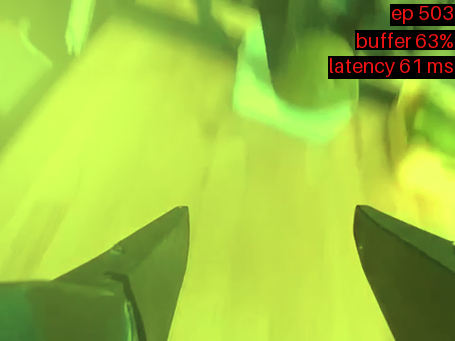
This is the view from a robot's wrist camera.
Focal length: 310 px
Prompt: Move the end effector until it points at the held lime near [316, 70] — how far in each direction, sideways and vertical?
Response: 39 mm to the right, 47 mm up

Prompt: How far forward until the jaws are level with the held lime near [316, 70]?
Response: 120 mm

